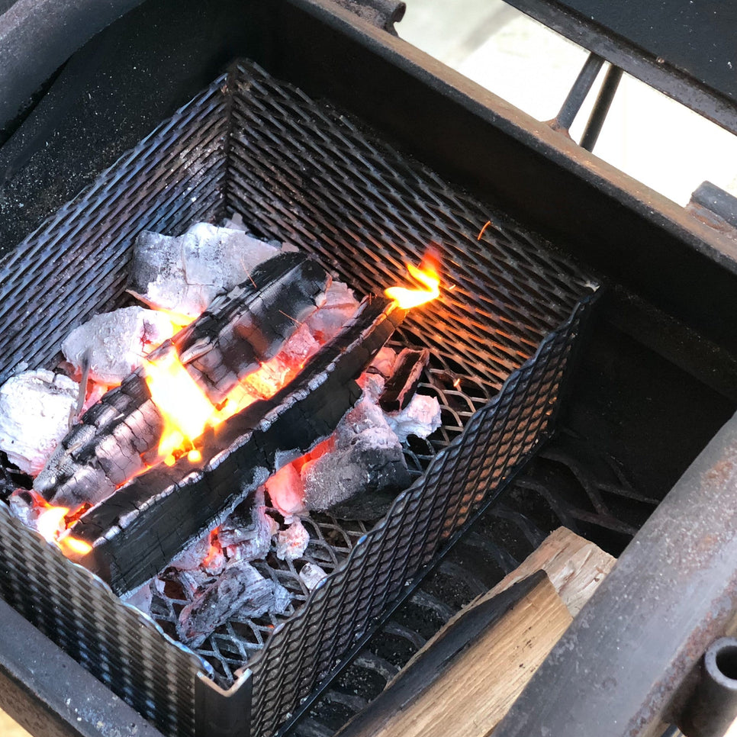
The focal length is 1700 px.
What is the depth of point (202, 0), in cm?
97.1
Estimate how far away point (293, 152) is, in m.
1.031
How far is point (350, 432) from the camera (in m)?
1.008
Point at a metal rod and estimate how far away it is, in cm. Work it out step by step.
Position in the image: (601, 107)
Endpoints: (585, 149), (616, 65)
Size in pixels = √((616 - 585)² + (149 - 65)²) = 90 px
Actual size ≈ 5.6 cm
Depth = focal length · actual size / size in pixels = 1700 · 5.6 / 90 = 105.8 cm
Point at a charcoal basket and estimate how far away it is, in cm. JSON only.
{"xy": [365, 250], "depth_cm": 103.7}
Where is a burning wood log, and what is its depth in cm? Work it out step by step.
Position in the image: (230, 459)
Endpoints: (94, 571), (403, 317)
Size in pixels = √((403 - 94)² + (571 - 317)²) = 400 px
Actual size ≈ 22.2 cm
Depth = focal length · actual size / size in pixels = 1700 · 22.2 / 400 = 94.3 cm
